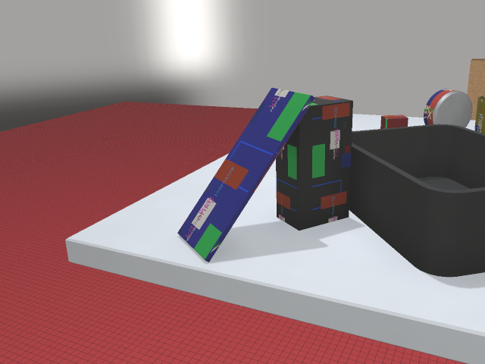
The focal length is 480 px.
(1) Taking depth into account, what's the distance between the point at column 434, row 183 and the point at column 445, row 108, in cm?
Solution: Approximately 29 centimetres
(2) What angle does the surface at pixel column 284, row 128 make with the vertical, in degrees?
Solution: Approximately 40°
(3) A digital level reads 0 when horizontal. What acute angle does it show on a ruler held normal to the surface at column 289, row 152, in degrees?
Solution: Approximately 0°
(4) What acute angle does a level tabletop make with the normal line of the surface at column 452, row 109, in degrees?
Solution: Approximately 0°
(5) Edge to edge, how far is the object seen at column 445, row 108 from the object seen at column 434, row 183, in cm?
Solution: Approximately 24 centimetres
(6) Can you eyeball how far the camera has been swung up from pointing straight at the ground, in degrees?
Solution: Approximately 71°
